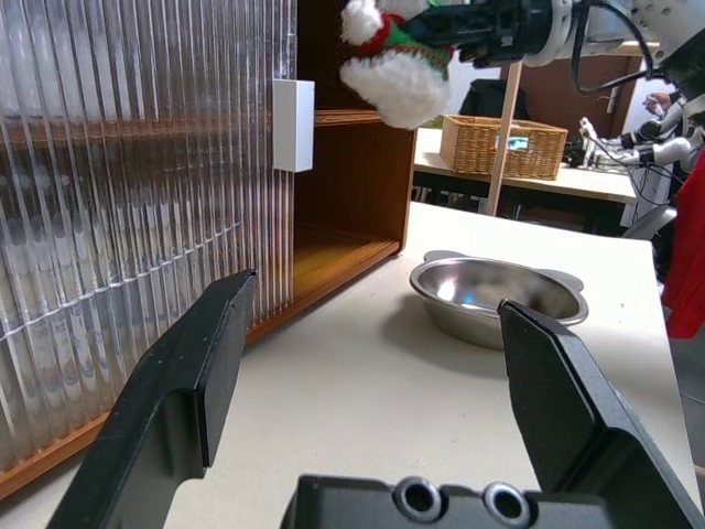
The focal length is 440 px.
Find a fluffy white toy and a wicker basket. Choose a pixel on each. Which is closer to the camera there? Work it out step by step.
Fluffy white toy: at (400, 77), depth ≈ 32.7 cm
Wicker basket: at (468, 143), depth ≈ 104.7 cm
Depths: 32.7 < 104.7
Answer: fluffy white toy
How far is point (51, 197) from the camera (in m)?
0.19
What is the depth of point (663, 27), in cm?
31.7
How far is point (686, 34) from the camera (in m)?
0.31
